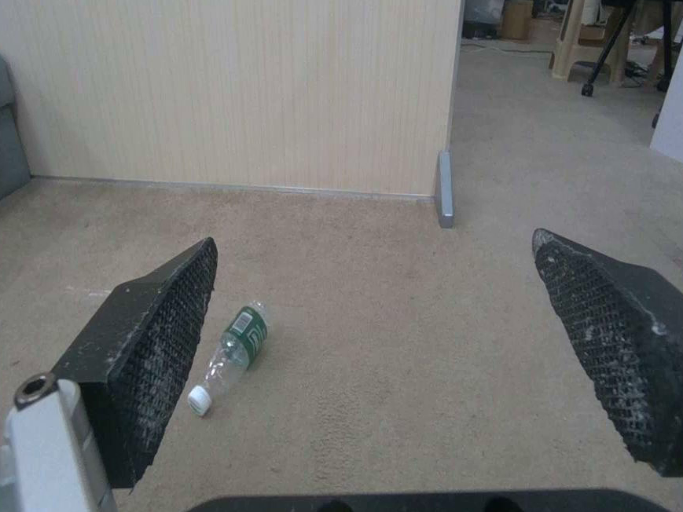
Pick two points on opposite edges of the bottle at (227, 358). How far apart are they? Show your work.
Actual size: about 5.7 cm
Edge pixels: (215, 351), (246, 370)
Size in pixels = sqrt((246 - 215)^2 + (370 - 351)^2) = 36 px
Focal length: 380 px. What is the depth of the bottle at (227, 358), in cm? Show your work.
Depth = focal length * actual size / size in pixels = 380 * 5.7 / 36 = 60.2 cm
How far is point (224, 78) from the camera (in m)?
1.01
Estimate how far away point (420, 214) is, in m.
1.02
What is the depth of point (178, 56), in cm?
101.1
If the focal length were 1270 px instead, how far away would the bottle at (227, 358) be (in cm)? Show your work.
Depth = focal length * actual size / size in pixels = 1270 * 5.7 / 36 = 201.1 cm
